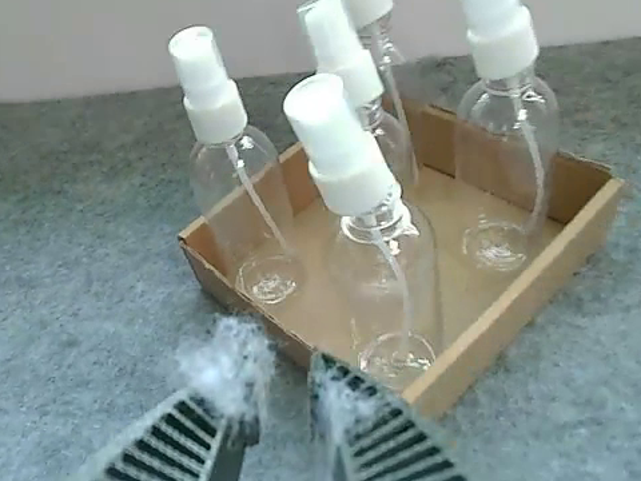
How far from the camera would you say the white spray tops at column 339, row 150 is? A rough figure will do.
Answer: Roughly 18 centimeters.
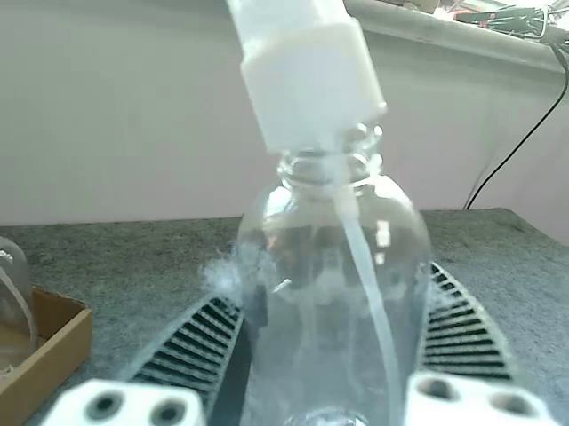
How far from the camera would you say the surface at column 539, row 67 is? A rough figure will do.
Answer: Roughly 57 centimeters.
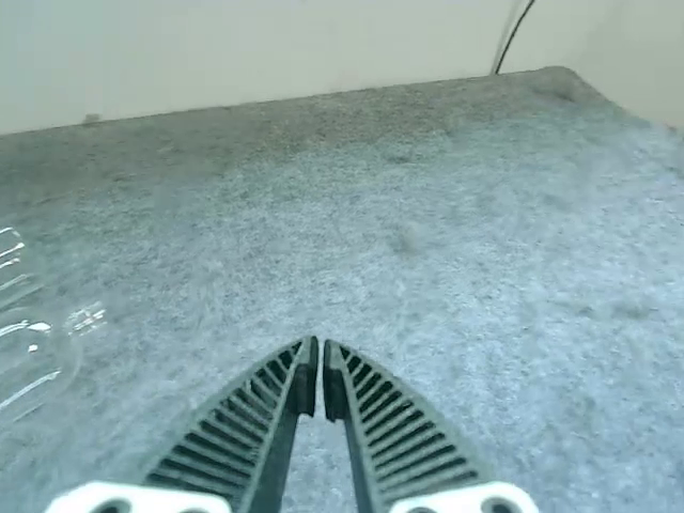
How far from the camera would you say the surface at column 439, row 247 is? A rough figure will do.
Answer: Roughly 30 centimeters.
